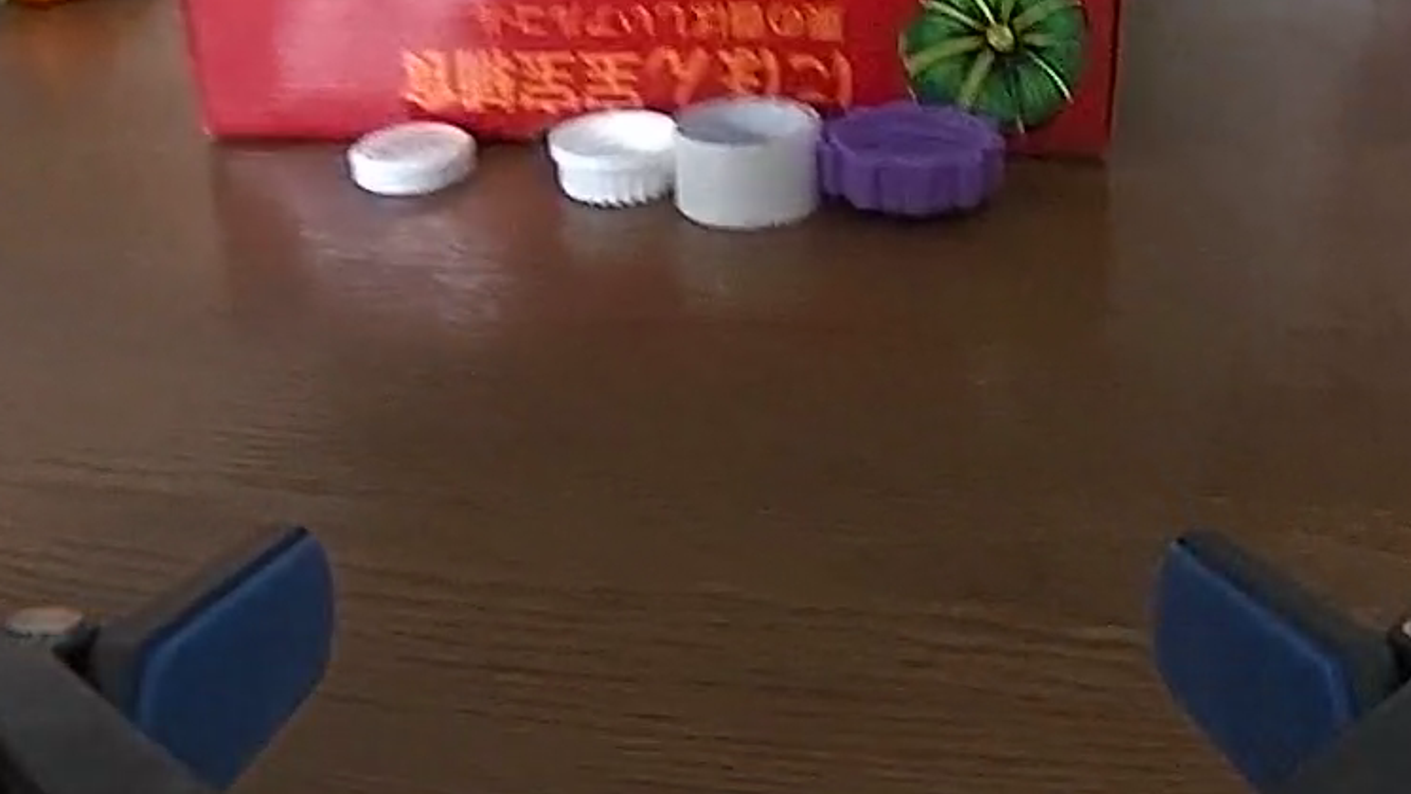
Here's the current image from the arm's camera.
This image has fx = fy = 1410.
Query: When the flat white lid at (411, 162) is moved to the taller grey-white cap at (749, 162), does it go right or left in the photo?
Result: right
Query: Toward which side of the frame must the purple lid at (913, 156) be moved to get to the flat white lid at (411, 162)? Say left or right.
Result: left
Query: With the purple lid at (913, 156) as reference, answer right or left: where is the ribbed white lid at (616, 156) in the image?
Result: left
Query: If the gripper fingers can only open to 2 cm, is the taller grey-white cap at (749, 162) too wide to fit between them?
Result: yep
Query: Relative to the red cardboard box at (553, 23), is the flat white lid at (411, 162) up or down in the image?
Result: down
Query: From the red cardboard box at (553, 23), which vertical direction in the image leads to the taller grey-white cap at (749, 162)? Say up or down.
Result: down
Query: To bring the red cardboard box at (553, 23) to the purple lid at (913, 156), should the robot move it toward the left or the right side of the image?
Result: right
